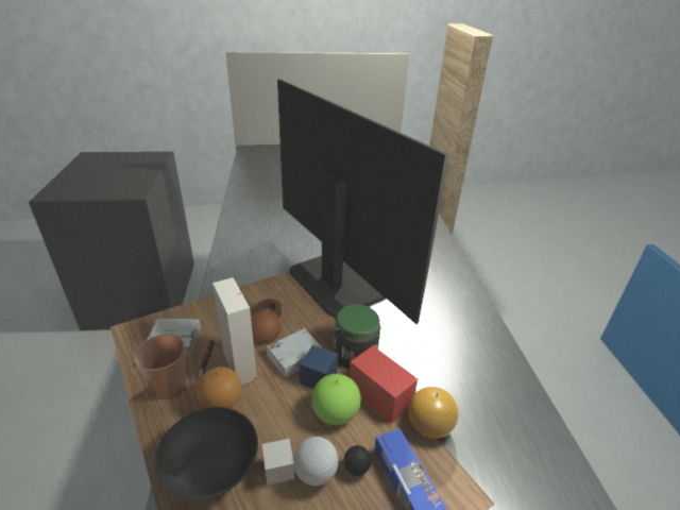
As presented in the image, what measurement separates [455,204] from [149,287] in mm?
1411

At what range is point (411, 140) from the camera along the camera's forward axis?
712 millimetres

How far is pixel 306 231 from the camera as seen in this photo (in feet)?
4.22

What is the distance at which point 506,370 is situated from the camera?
0.87m

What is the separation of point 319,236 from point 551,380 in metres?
1.44

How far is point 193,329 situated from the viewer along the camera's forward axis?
2.924 feet

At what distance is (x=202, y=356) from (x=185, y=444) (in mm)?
198

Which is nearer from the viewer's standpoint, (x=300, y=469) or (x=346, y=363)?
(x=300, y=469)

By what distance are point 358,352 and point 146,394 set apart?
1.283 ft

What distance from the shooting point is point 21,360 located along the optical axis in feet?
6.37

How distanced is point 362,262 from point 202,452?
1.547 ft

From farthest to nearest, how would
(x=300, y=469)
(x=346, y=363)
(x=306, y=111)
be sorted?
1. (x=306, y=111)
2. (x=346, y=363)
3. (x=300, y=469)

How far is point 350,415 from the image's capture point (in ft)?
2.37

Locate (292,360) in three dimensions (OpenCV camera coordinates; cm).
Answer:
(-8.9, 20.0, 83.4)

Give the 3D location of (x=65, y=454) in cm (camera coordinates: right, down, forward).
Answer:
(-99.5, 72.1, 158.8)

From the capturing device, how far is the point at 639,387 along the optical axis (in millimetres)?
1940

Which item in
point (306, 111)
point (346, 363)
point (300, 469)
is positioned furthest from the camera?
point (306, 111)

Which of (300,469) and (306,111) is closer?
(300,469)

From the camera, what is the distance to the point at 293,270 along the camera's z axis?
110.4 cm

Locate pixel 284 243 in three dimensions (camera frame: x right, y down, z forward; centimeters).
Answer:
(-15.5, -3.2, 122.6)

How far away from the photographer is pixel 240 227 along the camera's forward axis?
4.233 ft

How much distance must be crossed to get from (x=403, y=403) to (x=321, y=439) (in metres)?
0.17
